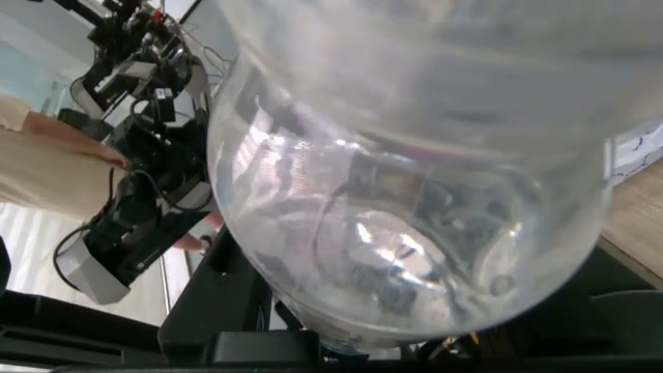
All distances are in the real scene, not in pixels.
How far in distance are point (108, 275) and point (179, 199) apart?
7.11 inches

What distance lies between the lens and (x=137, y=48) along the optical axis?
1.16 m

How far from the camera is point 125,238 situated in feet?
1.83

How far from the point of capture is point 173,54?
4.257ft

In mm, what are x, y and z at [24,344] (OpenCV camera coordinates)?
(-201, 107, 222)

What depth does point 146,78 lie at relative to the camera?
116.1 centimetres

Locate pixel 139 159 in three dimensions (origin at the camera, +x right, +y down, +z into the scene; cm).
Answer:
(-27.8, -3.4, 49.5)

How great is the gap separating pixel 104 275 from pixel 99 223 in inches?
3.71

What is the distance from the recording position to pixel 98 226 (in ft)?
1.76

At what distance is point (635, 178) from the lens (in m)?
0.41

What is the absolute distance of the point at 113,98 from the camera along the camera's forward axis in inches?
45.30

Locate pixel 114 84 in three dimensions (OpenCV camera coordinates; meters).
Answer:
(-0.720, -0.327, 1.132)

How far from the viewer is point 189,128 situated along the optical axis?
51.4 cm

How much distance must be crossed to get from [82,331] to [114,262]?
37.8cm

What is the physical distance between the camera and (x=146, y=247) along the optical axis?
1.903ft

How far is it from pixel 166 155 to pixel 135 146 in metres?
0.04
